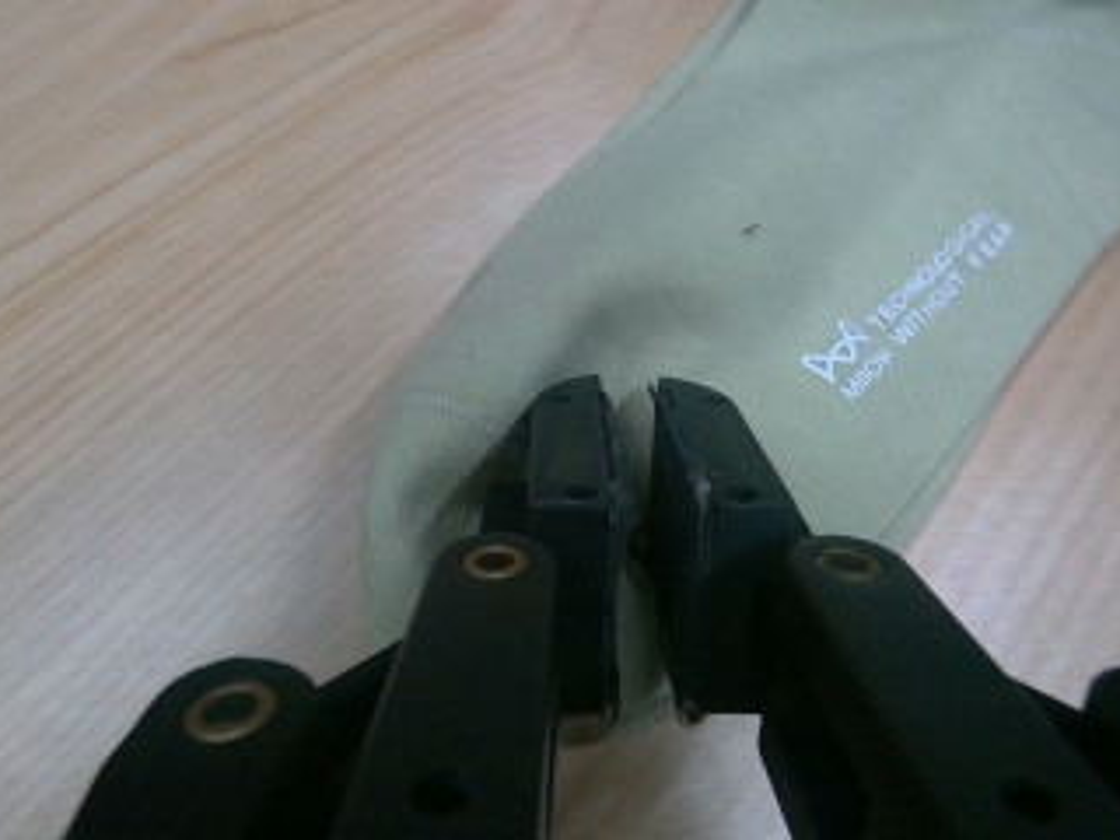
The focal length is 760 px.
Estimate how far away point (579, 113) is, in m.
0.138
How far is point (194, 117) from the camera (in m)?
0.133
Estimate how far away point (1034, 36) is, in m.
0.133
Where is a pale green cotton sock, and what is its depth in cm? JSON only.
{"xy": [817, 243], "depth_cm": 11.1}
